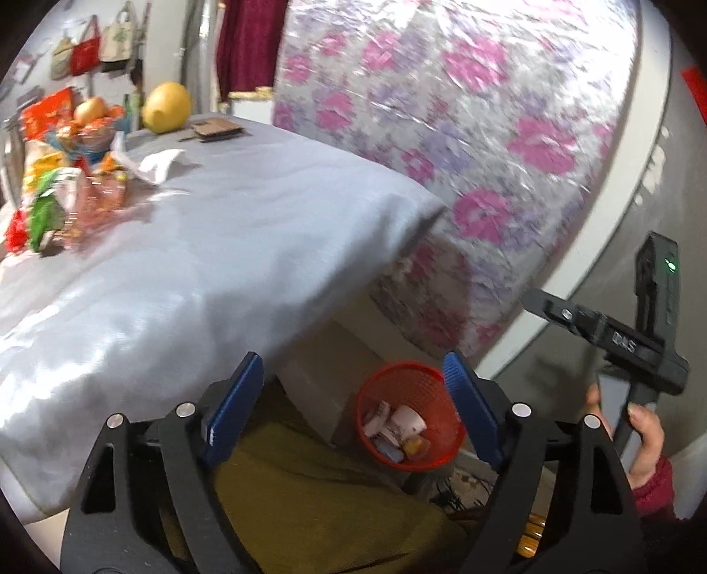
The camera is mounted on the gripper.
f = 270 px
1. At what distance from the camera does the crumpled white tissue at (x=159, y=164) appear in centimeters? Digits only.
26.8
2. Which is further off, the grey-clothed table at (x=212, y=247) or the yellow pomelo at (x=167, y=107)?
yellow pomelo
3. Given the spot at (x=446, y=95) and the spot at (x=216, y=237), return the one closer to the camera.
spot at (x=216, y=237)
4. Tell me the distance between the grey-clothed table at (x=212, y=247) and the crumpled white tissue at (x=159, y=164). (Unit: centimeters) Digits only.
21.0
